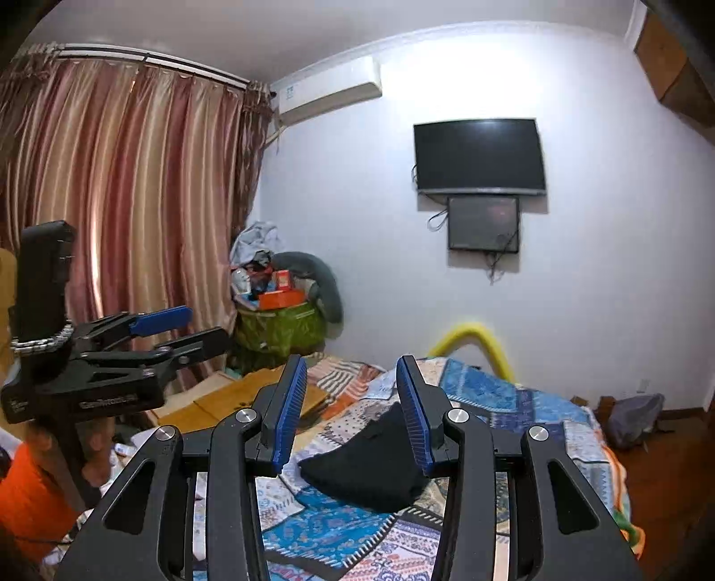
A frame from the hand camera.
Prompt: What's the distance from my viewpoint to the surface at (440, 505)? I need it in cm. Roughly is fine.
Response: 36 centimeters

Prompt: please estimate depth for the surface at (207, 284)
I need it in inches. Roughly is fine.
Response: 65 inches

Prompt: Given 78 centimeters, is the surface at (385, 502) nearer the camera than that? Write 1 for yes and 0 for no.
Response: 1

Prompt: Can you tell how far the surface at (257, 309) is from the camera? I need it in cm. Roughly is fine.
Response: 163 centimeters

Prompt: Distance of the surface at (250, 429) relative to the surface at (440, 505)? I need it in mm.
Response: 468 millimeters

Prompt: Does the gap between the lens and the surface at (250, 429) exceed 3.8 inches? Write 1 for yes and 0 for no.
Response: 0

